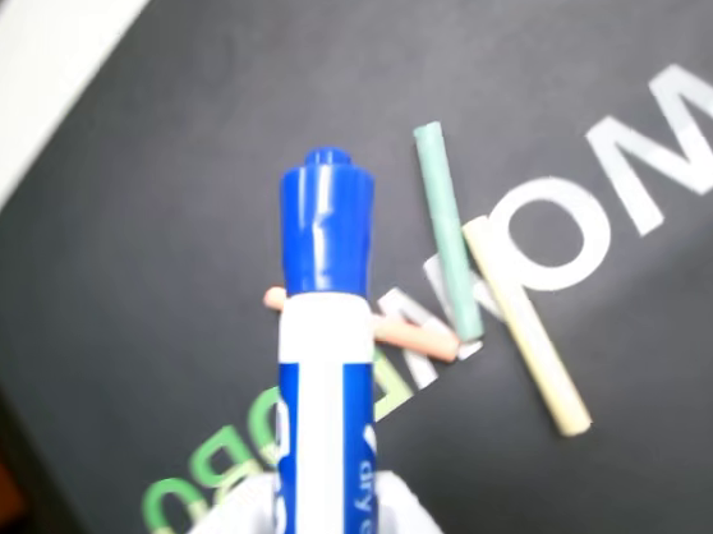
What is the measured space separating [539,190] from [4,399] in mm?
306

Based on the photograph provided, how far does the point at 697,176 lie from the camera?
14.7 cm

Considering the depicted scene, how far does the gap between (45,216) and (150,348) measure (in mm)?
94

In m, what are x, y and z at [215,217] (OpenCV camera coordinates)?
(-0.064, -0.022, 0.202)

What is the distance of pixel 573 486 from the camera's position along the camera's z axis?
16.0cm

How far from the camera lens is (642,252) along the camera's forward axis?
152 mm

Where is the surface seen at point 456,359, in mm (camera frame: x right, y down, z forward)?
(39, 36, 172)

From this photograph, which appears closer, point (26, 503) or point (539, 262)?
point (539, 262)

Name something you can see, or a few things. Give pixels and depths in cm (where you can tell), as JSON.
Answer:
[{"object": "green stick", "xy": [447, 229], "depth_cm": 16.2}, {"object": "marker", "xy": [326, 396]}]

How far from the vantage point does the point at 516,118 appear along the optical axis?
0.163m

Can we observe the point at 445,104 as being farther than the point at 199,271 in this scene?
No

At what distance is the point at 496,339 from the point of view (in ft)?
0.548

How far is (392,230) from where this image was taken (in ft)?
0.583

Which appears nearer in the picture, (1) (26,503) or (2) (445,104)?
(2) (445,104)

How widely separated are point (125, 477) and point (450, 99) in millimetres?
240

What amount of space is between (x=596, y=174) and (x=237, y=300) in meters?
0.151

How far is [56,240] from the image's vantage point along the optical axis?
9.14 inches

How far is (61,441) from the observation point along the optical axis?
0.239 meters
